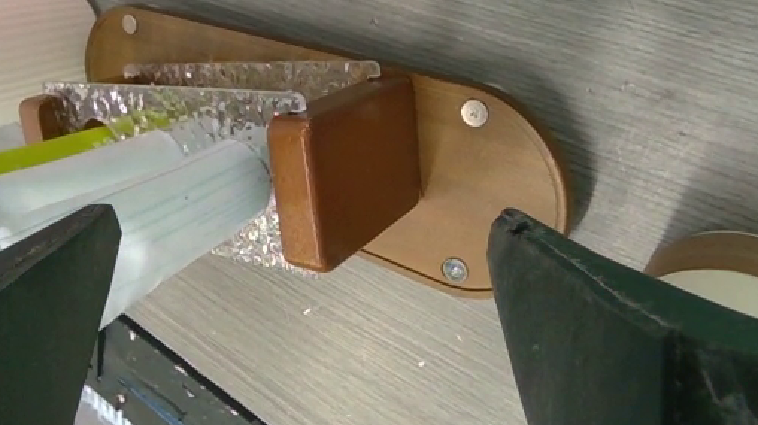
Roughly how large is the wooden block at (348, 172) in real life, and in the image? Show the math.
Actual size ≈ 6.1 cm
Edge pixels: (337, 92), (359, 249)
Apparent size = √((359 - 337)² + (249 - 92)²) = 159 px
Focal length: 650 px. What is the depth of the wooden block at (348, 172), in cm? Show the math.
Distance = focal length · actual size / apparent size = 650 · 6.1 / 159 = 24.9 cm
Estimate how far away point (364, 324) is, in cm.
37.7
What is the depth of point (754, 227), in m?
0.24
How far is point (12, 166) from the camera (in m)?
0.27
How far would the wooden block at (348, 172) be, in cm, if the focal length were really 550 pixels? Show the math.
Distance = focal length · actual size / apparent size = 550 · 6.1 / 159 = 21.1 cm
